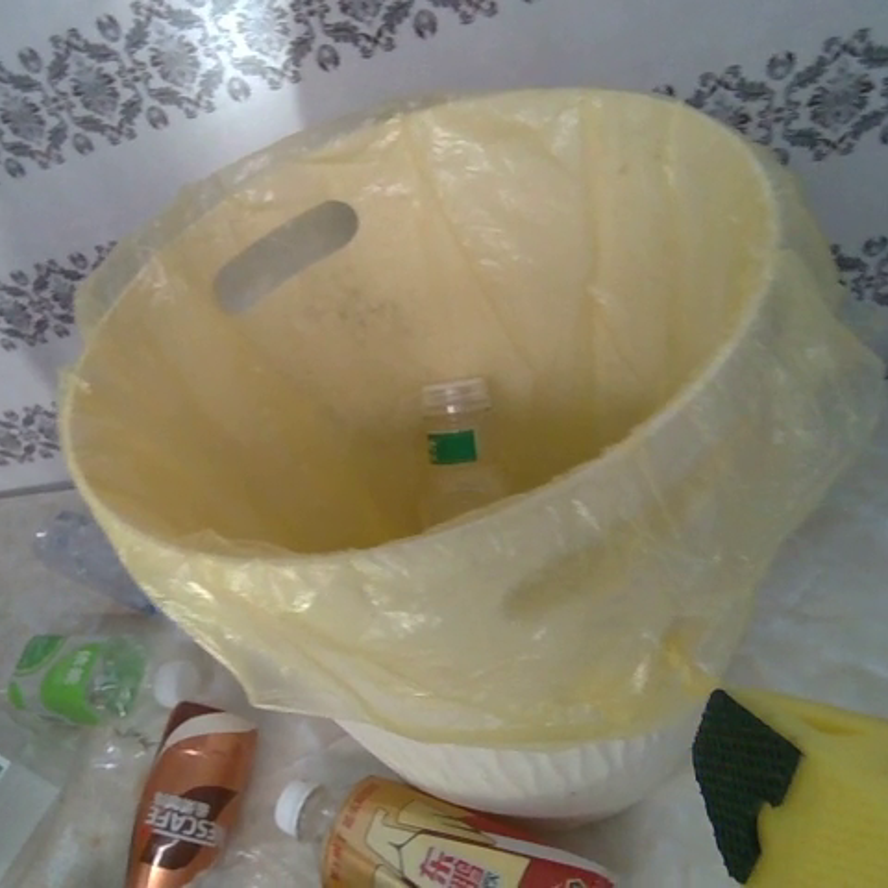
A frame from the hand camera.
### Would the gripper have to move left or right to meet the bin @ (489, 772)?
right

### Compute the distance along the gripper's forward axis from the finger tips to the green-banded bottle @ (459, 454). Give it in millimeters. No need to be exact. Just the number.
320

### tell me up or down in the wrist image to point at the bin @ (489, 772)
down

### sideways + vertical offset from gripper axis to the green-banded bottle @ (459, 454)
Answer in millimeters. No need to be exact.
right by 71; down by 117

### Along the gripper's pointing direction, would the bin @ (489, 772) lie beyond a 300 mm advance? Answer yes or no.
no

